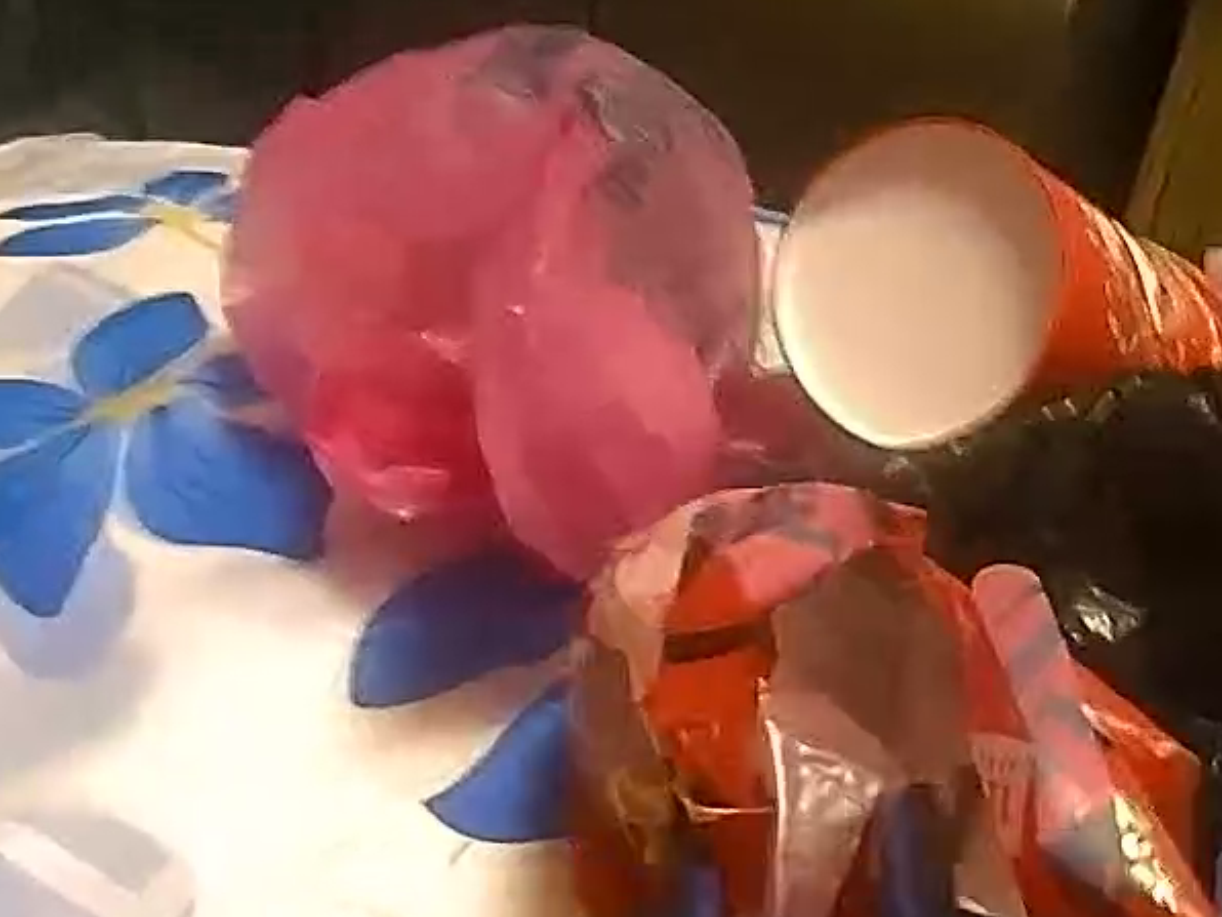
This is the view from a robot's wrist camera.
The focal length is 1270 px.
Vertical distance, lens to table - 0.135 metres.
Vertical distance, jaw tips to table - 0.037 metres.
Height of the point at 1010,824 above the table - 0.057 metres.
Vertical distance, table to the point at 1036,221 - 0.081 metres.
